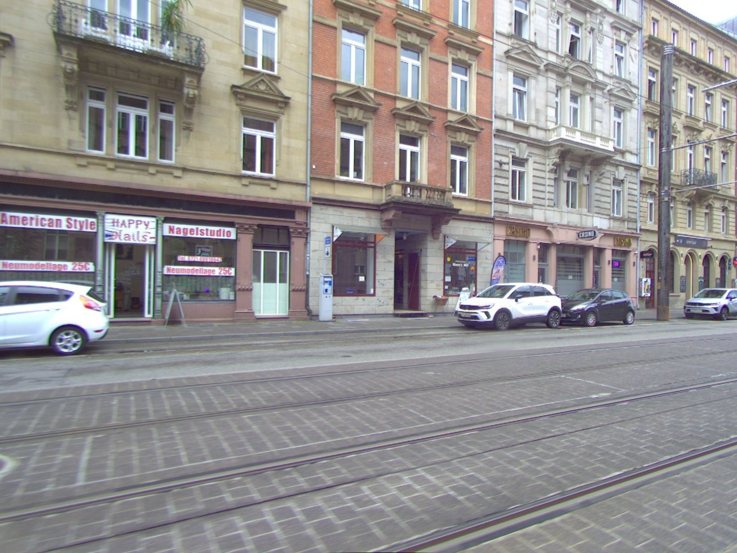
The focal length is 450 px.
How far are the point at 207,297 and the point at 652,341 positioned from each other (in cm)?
1318

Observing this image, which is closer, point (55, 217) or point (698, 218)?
point (55, 217)

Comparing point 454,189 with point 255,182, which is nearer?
point 255,182

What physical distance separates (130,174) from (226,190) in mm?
2840

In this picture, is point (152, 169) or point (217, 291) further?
point (217, 291)

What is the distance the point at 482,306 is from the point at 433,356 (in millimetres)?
7012

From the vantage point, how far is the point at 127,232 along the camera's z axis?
14127 millimetres

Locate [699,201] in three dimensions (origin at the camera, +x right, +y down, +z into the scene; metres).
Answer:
(22.34, -4.85, 29.81)

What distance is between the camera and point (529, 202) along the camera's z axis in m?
22.1

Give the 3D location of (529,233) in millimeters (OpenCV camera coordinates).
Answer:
(7956, -2048, 22199)

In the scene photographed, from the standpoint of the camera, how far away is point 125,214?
14.0m

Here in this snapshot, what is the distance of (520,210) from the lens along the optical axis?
22.0 m

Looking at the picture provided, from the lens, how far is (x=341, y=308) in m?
17.4

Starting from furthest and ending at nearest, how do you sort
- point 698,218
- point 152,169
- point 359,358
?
point 698,218 > point 152,169 > point 359,358

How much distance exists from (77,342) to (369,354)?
6019 millimetres

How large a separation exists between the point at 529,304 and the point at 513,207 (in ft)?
24.6

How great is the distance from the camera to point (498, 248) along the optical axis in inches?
834

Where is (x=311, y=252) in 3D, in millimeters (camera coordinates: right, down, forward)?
(-2096, -859, 16806)

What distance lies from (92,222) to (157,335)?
4449mm

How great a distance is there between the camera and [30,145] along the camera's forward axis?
512 inches

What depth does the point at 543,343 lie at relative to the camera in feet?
34.3

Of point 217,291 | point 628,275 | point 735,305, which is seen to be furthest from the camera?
point 628,275

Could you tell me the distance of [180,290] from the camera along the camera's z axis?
15.1m
